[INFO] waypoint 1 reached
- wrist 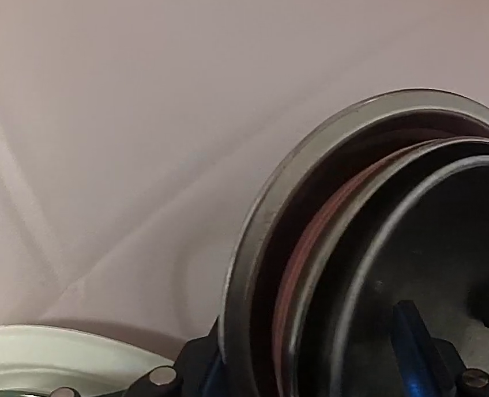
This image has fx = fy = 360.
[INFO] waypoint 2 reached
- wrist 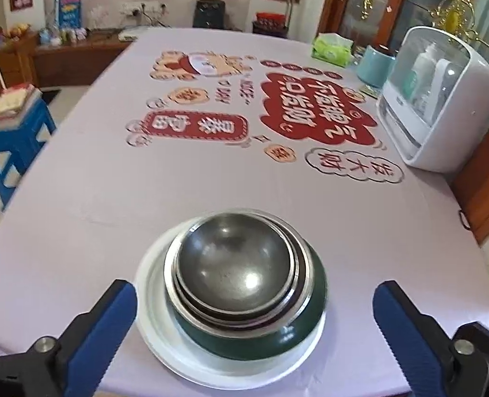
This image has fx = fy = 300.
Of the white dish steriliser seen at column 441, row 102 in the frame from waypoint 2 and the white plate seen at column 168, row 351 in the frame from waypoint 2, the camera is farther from the white dish steriliser.
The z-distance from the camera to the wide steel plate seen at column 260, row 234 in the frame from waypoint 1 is 86 mm.
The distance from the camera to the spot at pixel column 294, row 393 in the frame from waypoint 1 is 75 mm.
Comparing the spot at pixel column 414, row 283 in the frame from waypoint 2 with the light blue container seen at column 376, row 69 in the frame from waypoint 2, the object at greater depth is the light blue container seen at column 376, row 69 in the frame from waypoint 2.
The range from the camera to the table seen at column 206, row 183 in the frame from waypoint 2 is 463 mm.
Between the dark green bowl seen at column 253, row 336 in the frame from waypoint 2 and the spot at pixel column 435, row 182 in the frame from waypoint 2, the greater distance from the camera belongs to the spot at pixel column 435, row 182 in the frame from waypoint 2.
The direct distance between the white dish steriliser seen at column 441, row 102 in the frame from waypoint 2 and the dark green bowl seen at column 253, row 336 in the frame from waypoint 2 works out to 530 mm.
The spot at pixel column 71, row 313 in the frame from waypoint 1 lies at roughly 126 mm from the camera.
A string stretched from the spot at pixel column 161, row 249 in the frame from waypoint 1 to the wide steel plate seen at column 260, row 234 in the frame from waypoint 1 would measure 60 mm.
